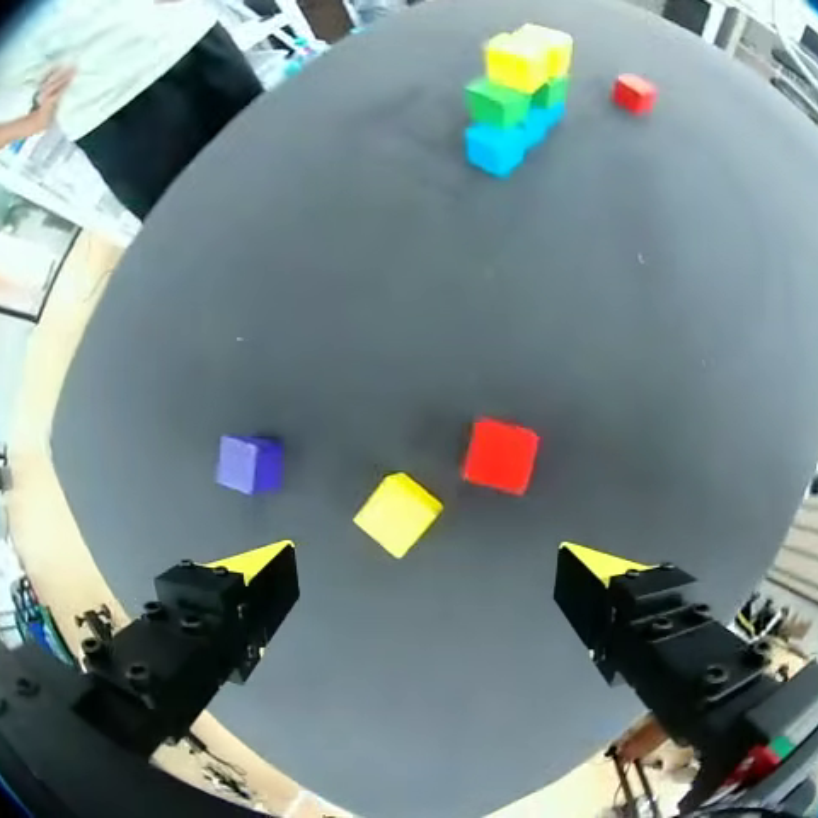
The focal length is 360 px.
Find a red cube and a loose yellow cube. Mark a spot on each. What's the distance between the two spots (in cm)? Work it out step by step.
Red cube: pixel (501, 454), depth ≈ 16.4 cm
Loose yellow cube: pixel (396, 513), depth ≈ 17.0 cm
Difference in the image plane ≈ 5.8 cm
Depth difference = 17.0 - 16.4 = 0.6 cm
Straight-line distance = √(difference in the image plane² + depth difference²) = √(5.8² + 0.6²) = 5.8 cm
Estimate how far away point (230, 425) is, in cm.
22.5
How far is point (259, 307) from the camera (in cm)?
23.0
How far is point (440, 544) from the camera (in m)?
0.195
